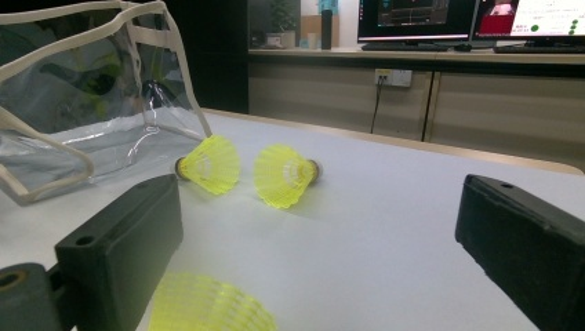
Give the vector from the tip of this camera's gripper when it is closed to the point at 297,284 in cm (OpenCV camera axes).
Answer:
(-0.5, 7.7, 9.7)

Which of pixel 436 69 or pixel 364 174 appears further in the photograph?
pixel 436 69

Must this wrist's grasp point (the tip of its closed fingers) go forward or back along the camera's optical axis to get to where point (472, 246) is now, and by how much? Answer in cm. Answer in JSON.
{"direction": "back", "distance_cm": 2.3}

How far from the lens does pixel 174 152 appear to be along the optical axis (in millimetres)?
446

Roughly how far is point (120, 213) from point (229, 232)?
207 millimetres

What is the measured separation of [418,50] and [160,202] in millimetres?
1676

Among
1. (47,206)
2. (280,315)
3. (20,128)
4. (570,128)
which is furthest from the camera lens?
(570,128)

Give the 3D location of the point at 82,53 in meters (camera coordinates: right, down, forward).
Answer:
(-0.216, -0.115, 0.305)

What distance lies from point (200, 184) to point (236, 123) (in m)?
0.273

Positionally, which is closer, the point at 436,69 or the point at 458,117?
the point at 436,69

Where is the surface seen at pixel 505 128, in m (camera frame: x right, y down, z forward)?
(0.950, -0.160, 1.324)

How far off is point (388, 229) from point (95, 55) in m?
0.347

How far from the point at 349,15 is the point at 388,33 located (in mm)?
343

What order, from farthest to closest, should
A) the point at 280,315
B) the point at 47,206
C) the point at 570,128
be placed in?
1. the point at 570,128
2. the point at 47,206
3. the point at 280,315

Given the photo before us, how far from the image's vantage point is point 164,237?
3.04 inches

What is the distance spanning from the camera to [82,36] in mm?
287

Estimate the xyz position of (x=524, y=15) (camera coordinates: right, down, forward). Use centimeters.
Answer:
(111.4, -71.4, 142.5)

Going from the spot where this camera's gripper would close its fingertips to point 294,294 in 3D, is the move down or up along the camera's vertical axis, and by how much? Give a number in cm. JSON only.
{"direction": "down", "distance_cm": 8.1}

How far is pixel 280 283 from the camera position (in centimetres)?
21.0

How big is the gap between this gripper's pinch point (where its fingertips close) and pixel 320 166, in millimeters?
238

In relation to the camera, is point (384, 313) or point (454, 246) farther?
point (454, 246)

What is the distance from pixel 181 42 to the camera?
0.389 metres

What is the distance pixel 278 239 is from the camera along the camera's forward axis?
10.04 inches

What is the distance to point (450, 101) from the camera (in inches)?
54.72

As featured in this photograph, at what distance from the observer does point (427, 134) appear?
1491 millimetres

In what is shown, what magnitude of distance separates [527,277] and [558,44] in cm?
189.4

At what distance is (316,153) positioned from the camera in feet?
1.430
